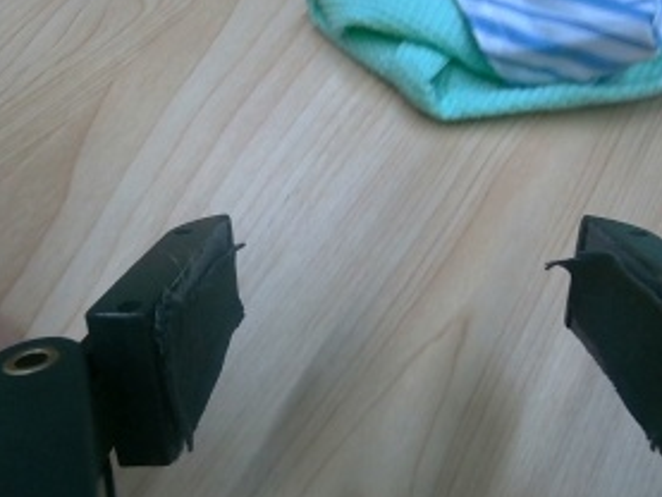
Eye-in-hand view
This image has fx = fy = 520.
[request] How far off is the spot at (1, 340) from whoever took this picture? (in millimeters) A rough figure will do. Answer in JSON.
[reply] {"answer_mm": 136}
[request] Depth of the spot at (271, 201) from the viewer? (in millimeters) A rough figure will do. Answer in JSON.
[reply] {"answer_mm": 150}
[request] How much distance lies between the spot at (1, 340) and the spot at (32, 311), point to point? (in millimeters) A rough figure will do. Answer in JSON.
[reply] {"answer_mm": 10}
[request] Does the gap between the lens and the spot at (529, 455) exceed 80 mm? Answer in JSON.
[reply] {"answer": true}
